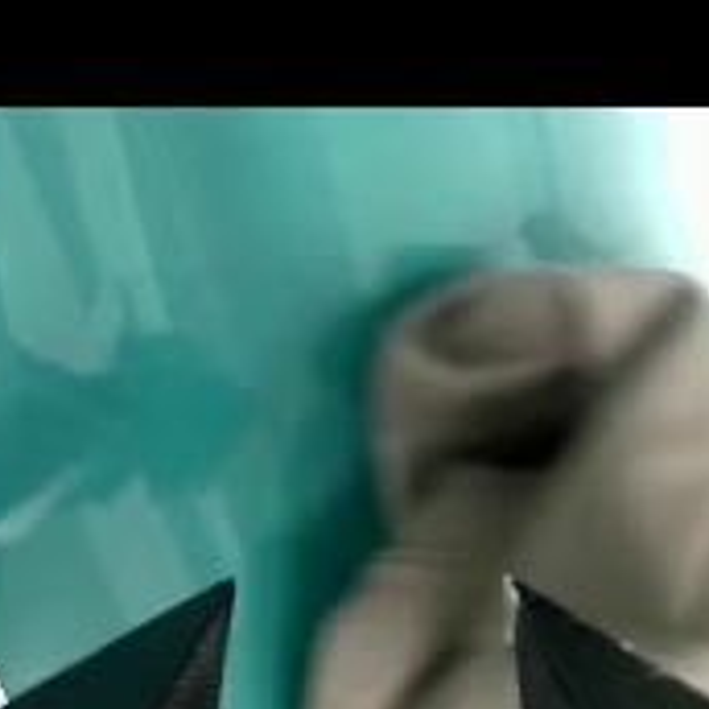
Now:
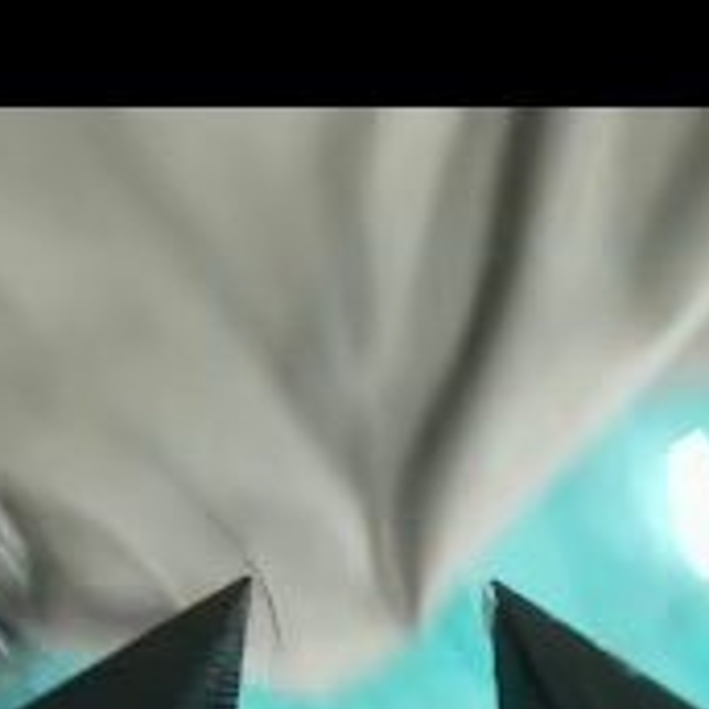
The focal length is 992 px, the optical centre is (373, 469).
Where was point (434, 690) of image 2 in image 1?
out of view
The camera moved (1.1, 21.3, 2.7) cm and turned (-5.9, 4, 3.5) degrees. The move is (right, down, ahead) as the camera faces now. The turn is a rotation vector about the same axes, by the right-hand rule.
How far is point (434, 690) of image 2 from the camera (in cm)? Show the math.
Match in image 1: out of view, so can't triangulate
Estimated depth: about 36.3 cm
